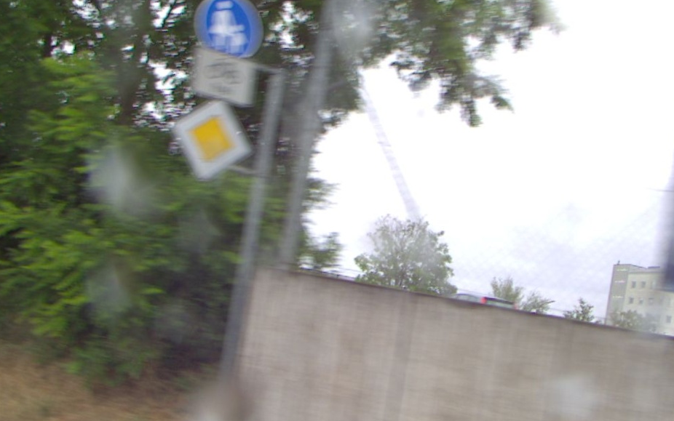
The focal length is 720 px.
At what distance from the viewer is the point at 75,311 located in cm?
658

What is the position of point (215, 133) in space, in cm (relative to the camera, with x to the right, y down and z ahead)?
(-82, -49, 496)

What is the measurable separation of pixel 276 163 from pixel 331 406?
11.9 feet

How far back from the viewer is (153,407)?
6056mm

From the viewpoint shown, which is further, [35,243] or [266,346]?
[35,243]

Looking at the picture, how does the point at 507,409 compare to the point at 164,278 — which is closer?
the point at 507,409

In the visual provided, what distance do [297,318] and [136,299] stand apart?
6.63 feet

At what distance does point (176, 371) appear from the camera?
20.5ft

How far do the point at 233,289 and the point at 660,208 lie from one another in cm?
333

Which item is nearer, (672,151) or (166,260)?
(672,151)

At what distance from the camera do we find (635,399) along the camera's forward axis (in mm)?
4397

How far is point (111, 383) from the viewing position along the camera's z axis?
20.7 feet

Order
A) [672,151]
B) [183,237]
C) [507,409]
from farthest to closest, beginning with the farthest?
[183,237] → [672,151] → [507,409]

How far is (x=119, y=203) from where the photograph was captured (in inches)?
262

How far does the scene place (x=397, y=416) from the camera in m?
4.41

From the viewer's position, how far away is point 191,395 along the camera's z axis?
5208mm

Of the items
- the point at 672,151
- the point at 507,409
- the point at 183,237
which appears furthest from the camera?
the point at 183,237

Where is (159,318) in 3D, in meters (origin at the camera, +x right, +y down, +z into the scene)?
(-1.54, 0.91, 6.20)

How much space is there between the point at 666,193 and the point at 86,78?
14.3 feet

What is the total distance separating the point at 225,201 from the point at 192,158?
0.52 metres

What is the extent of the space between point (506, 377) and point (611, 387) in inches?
26.2

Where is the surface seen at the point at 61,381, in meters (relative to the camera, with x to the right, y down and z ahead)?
(-2.59, 1.55, 6.67)

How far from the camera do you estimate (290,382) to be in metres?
4.46
